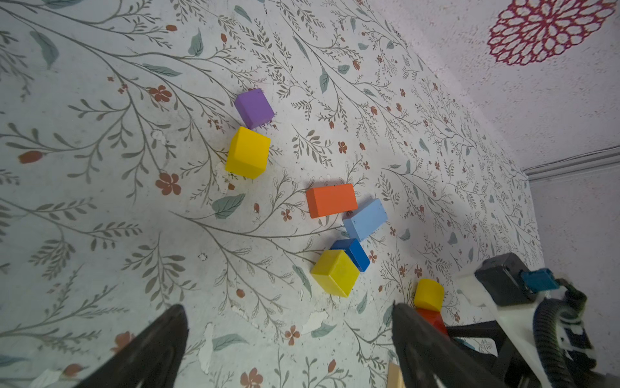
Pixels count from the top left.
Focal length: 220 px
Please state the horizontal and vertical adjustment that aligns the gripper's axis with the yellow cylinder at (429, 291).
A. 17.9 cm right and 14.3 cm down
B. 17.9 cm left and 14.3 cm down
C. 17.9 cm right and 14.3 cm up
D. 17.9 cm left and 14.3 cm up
A.
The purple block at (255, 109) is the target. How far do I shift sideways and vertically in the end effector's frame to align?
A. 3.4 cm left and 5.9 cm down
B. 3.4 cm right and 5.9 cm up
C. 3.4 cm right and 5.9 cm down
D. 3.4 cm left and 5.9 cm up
D.
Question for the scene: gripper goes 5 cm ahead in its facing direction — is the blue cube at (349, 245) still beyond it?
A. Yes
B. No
A.
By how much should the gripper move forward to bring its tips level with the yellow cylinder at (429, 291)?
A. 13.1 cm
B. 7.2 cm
A.
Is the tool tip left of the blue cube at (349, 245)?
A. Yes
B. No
A.
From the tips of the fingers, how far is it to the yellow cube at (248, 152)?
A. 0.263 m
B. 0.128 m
B.
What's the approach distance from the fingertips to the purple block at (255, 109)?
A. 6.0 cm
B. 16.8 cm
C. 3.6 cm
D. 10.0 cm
B.
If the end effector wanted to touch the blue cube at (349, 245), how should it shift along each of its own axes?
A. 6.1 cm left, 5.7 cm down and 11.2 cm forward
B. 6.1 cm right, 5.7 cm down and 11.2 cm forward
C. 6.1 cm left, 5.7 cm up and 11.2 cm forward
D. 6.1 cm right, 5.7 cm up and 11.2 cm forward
B.
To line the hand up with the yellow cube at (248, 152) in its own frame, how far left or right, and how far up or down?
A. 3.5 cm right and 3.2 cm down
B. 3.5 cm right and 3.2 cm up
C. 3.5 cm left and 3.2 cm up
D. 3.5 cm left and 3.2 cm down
C.
